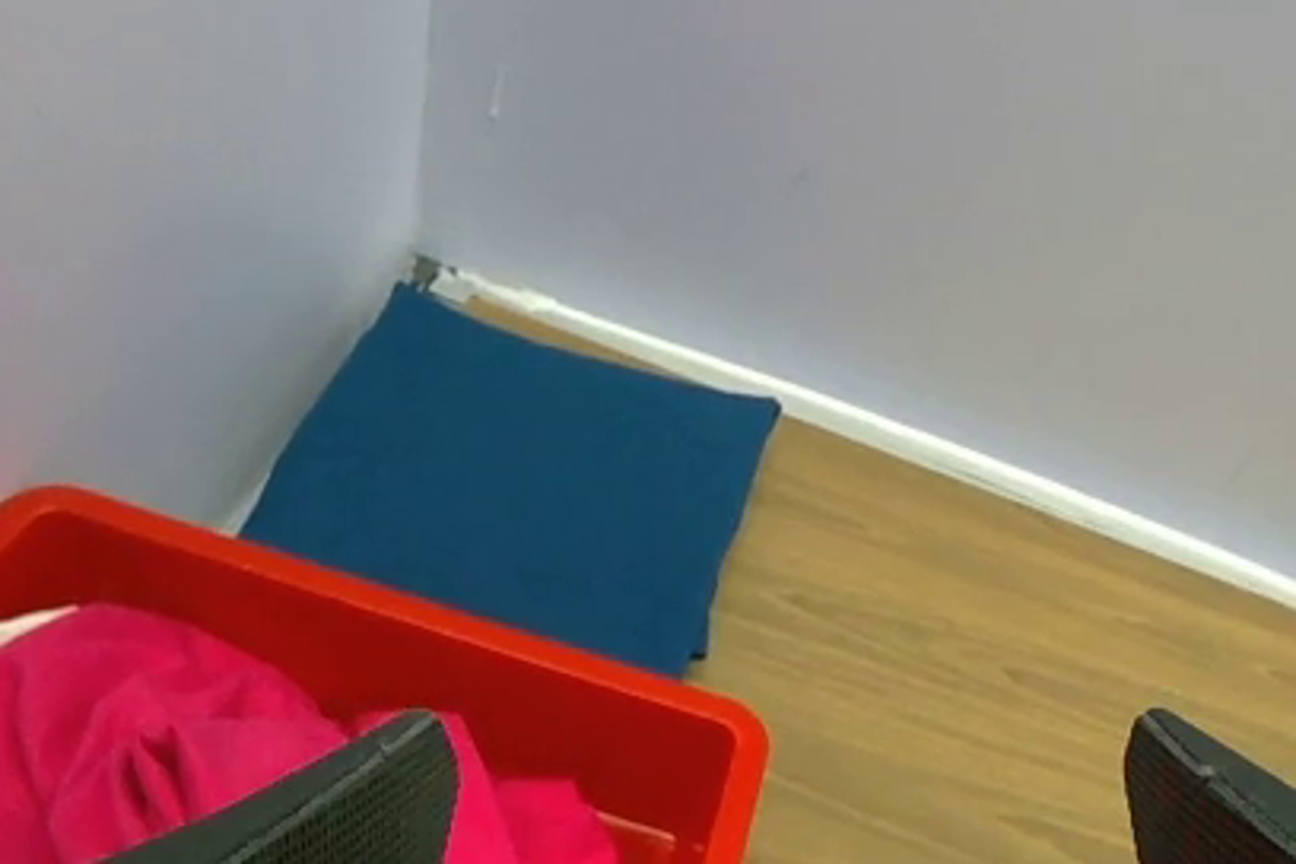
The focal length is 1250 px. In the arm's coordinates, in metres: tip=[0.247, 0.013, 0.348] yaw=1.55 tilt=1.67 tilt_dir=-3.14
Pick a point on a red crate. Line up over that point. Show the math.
Red crate: at (570, 668)
Where the gripper would land: below the picture
Error right in the picture ≈ -0.017 m
Error up in the picture ≈ 0.227 m
Picture right, in the arm's axes = (cos(yaw), sin(yaw)) = (cos(1.55), sin(1.55)) = (0.021, 1.000)
Picture up, in the arm's axes = (-sin(yaw), cos(yaw)) = (-1.000, 0.021)
Move = error right × picture right + error up × picture up = -0.017 × (0.021, 1.000) + 0.227 × (-1.000, 0.021) = (-0.227, -0.012) m
Target = tip + move = (0.247, 0.013) + (-0.227, -0.012) = (0.020, 0.001) m
Distance to move = √((-0.227)² + (-0.012)²) = 0.227 m
Lined up to begin with (within 0.02 m)? 0.227 ≥ 0.02, so no
